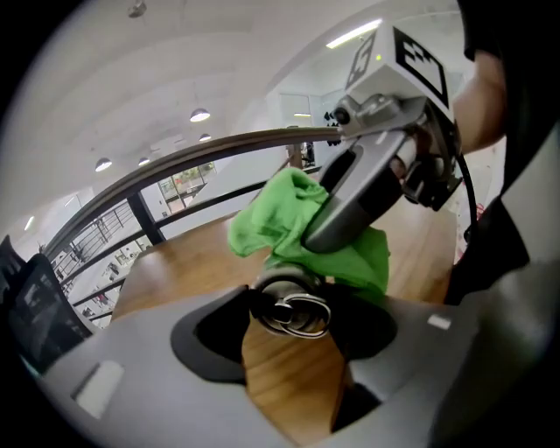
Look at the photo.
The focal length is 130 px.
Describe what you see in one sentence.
A second gripper holds a bright green cloth against a metallic object gripped between my own black-tipped fingers, above a wooden table.

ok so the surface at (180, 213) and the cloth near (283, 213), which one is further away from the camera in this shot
The surface at (180, 213)

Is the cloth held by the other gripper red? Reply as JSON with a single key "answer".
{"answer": "no"}

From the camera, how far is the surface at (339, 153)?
12.4 cm

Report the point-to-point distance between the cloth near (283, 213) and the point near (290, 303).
6.1 cm

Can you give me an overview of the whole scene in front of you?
I'm over a wooden table in a bright, white-walled indoor space with hanging lamps and a dark railing. Another gripper with a black-and-white marker on it is holding a green cloth, while my own fingers hold a shiny metallic object. Part of a person in dark clothing is visible on the right, and a dark mesh chair is on the left.

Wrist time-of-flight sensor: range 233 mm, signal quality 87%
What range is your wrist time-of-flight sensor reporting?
233 mm

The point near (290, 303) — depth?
6.0 cm

